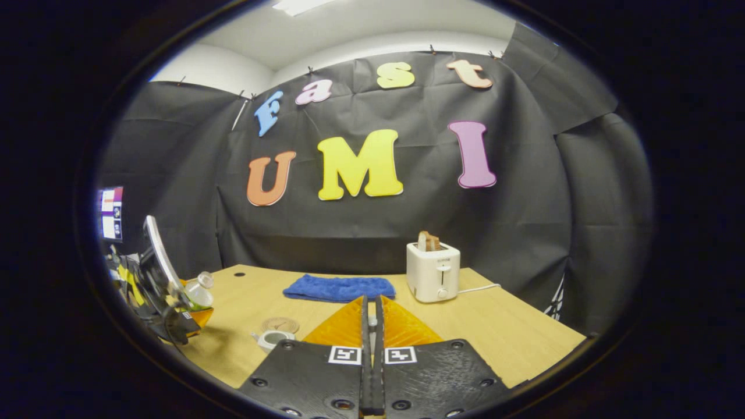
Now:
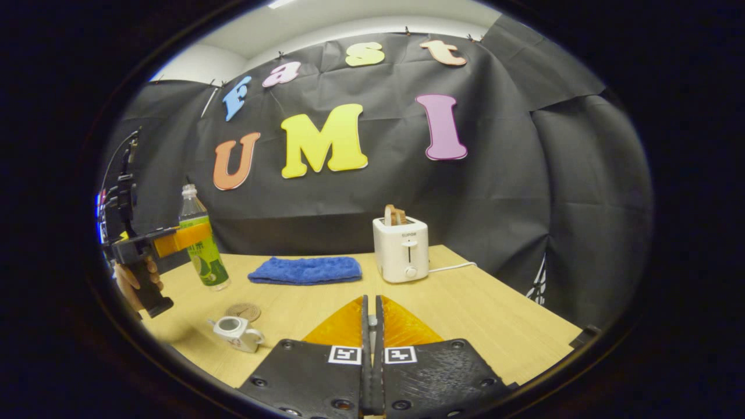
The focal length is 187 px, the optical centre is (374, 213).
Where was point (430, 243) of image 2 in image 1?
[461, 267]
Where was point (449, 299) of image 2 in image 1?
[475, 319]
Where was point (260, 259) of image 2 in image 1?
[294, 276]
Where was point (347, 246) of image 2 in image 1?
[380, 267]
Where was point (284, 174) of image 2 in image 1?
[321, 196]
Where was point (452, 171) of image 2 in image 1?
[482, 198]
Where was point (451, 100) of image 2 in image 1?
[482, 127]
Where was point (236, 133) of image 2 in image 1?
[270, 150]
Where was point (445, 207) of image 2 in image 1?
[474, 232]
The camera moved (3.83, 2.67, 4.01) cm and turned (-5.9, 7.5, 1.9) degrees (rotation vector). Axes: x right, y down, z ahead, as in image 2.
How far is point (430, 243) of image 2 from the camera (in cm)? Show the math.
Match in image 1: (461, 267)
Lens distortion: too large to triangulate
Depth ≈ 68.7 cm
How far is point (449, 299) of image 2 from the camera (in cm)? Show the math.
Match in image 1: (475, 319)
Lens distortion: too large to triangulate
Depth ≈ 33.2 cm
